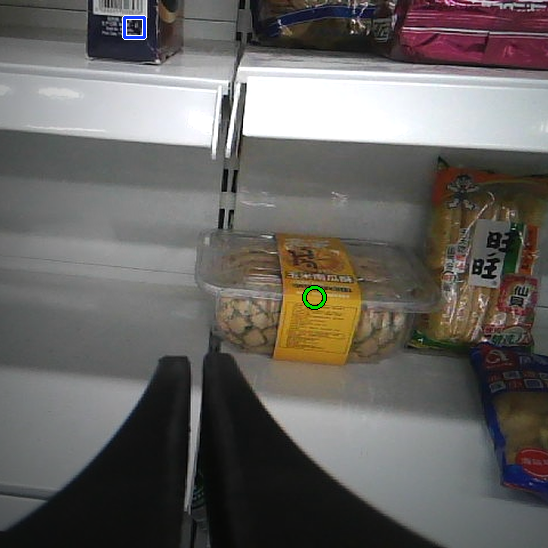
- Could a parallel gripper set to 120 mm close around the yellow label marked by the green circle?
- Yes.
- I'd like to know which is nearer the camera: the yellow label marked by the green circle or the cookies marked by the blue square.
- The cookies.
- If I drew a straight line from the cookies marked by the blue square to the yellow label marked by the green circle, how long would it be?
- About 304 mm.
